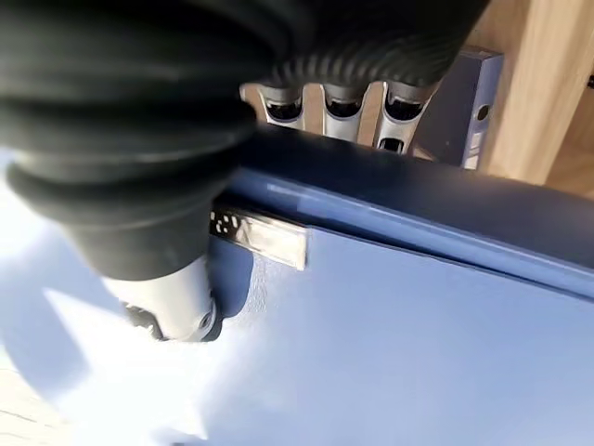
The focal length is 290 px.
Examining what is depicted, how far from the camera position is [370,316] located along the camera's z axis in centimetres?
9.3

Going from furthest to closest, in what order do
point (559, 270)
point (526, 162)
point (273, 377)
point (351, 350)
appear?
point (526, 162) > point (273, 377) > point (351, 350) > point (559, 270)

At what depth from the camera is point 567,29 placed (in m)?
0.342

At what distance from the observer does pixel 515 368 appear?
8.5 centimetres

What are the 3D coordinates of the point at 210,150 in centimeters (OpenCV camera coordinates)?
(-1.5, -1.8, 6.2)

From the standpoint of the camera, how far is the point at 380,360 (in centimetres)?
9.9

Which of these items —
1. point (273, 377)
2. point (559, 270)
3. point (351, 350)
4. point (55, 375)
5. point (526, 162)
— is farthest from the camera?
point (526, 162)

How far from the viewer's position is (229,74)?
55mm

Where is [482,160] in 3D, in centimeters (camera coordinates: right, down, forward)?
(36.6, -14.1, 54.0)

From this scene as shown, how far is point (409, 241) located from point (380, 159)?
2.9 cm

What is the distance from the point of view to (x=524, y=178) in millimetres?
468

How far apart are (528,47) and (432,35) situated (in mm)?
503

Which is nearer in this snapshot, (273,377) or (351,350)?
(351,350)

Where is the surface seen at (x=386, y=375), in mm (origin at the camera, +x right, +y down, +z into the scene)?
(36, 48, 101)

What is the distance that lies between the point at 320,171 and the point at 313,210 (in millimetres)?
12

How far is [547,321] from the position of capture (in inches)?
3.07

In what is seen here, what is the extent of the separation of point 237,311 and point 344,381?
48 mm

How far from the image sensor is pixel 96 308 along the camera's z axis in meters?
0.129

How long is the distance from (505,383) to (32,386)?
0.272 meters

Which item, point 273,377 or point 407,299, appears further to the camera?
point 273,377

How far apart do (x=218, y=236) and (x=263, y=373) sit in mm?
68

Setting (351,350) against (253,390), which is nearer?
(351,350)

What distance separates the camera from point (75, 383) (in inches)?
7.25
